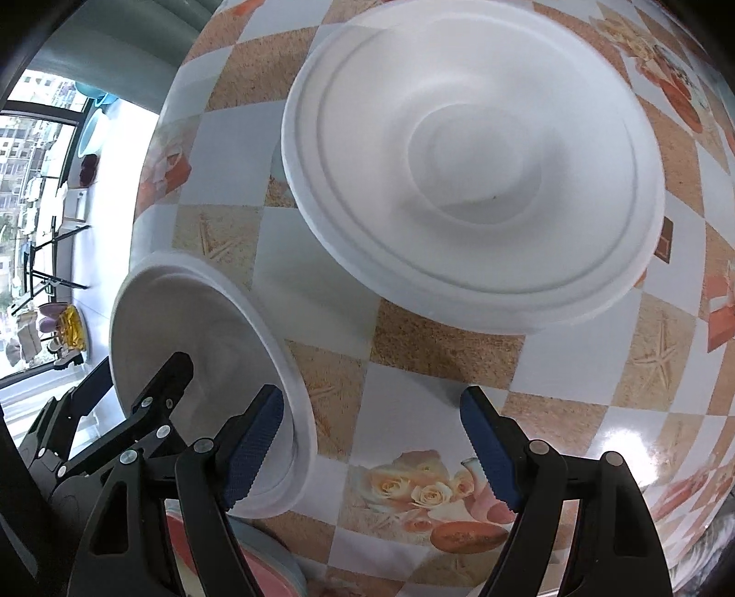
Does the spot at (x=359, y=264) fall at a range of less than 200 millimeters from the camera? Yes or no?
Yes
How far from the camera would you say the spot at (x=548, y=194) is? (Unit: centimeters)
It's about 9.2 centimeters away.
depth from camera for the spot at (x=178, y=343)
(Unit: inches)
Around 5.3 inches.
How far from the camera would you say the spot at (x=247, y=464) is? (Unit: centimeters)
Roughly 7.5 centimeters from the viewpoint.
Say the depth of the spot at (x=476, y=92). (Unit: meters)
I'd estimate 0.100 meters.
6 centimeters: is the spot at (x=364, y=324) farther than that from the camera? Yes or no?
Yes
